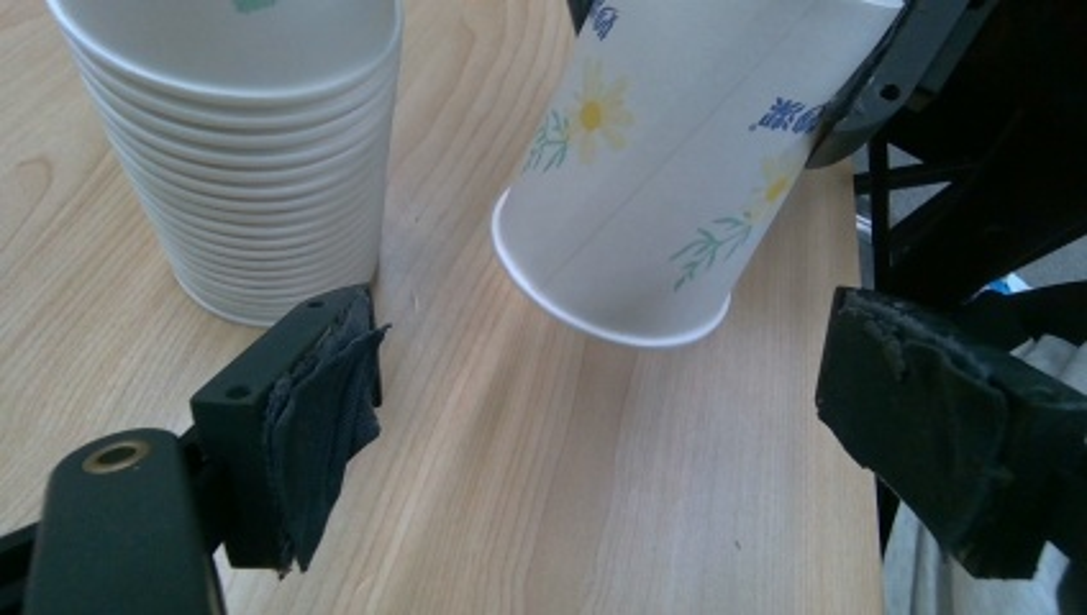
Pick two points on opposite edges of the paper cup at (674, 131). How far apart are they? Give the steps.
True size ≈ 5.2 cm
Edge pixels: (568, 71), (786, 195)
Apparent size = √((786 - 568)² + (195 - 71)²) = 251 px
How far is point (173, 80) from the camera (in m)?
0.109
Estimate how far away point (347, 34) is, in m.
0.117
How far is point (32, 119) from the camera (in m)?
0.205
